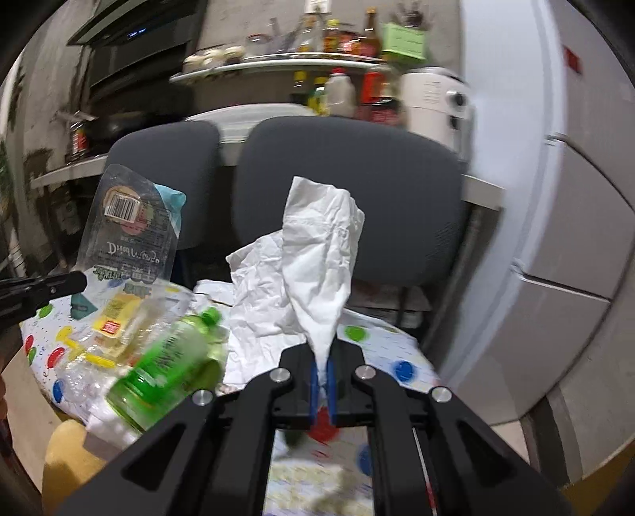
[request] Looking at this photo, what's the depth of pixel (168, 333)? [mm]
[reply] Maybe 256 millimeters.
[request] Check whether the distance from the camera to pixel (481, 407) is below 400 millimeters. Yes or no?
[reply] No
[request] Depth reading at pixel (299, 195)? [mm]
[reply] Close to 112 millimeters.
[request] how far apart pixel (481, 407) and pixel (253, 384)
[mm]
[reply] Roughly 806 millimeters in a straight line.
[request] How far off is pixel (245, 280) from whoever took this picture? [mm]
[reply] Looks like 163 millimeters.
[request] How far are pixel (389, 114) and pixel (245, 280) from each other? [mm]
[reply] Around 572 millimeters, point to point.
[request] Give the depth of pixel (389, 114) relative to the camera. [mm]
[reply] That's 508 millimeters.
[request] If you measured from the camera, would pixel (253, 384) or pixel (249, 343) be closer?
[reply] Pixel (253, 384) is in front.
